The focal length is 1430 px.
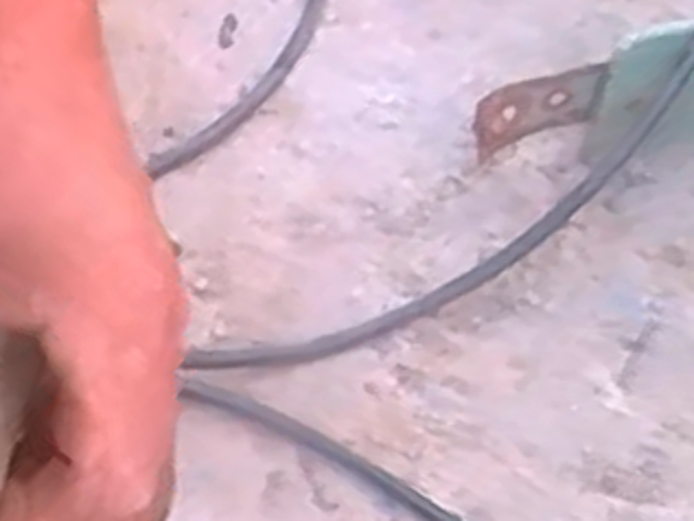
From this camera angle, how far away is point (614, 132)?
0.596 m

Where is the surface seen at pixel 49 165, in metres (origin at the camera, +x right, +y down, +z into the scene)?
(-0.070, -0.023, 0.332)

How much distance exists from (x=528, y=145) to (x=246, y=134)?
0.113 metres

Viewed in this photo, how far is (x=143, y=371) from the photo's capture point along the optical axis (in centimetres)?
32.5

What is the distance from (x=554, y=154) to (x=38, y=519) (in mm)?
332

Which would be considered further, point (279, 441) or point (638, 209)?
point (638, 209)

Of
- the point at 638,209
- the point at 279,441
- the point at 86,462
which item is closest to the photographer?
the point at 86,462

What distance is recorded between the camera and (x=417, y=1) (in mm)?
637

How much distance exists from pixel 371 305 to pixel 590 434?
0.303 feet

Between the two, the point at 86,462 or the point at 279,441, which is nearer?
the point at 86,462

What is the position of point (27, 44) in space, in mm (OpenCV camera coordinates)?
(-77, -53, 344)

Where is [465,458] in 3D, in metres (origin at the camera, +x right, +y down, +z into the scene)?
(0.042, 0.071, 0.523)

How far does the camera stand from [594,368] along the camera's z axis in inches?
21.54

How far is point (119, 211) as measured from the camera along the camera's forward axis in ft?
1.101

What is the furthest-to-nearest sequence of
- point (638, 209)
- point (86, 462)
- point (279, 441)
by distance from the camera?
point (638, 209) > point (279, 441) > point (86, 462)

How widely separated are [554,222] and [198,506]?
17.9 cm

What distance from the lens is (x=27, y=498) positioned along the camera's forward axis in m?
0.323

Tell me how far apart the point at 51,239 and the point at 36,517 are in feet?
0.209

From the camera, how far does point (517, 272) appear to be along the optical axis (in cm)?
56.6

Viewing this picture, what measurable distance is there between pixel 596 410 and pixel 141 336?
0.256 metres

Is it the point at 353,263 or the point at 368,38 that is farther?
the point at 368,38

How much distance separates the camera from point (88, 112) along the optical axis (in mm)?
344

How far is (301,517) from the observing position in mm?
502
